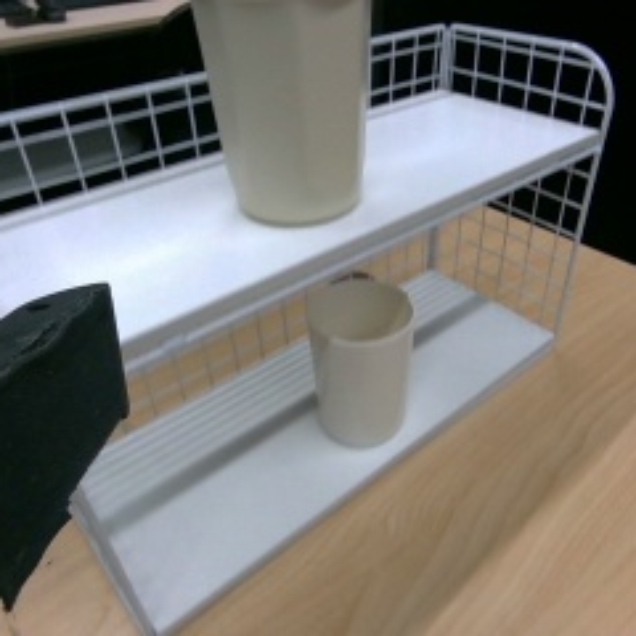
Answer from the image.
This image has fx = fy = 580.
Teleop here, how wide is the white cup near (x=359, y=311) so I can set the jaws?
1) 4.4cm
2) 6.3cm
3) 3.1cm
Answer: 2
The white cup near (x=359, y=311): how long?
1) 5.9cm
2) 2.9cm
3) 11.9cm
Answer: 3
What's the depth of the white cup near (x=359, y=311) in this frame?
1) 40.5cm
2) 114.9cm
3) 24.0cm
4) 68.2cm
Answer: 1
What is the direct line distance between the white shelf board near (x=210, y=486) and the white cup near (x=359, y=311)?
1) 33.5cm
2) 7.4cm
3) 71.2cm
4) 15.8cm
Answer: 4
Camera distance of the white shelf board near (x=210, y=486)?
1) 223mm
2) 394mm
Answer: 2
